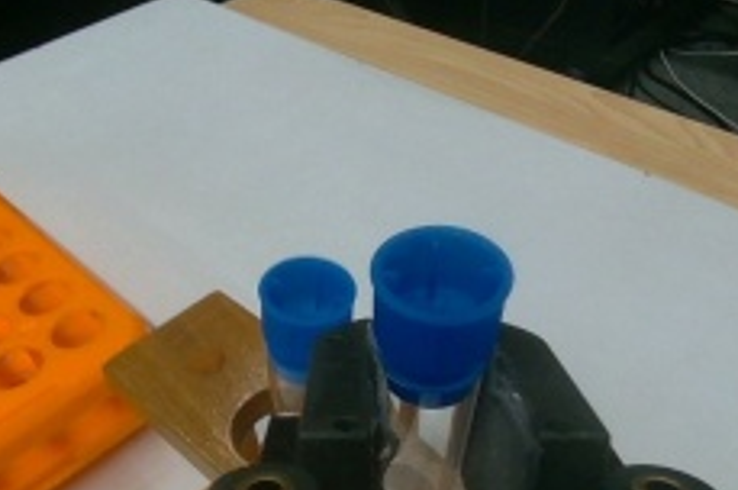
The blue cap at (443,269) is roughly 1.2 centimetres across.
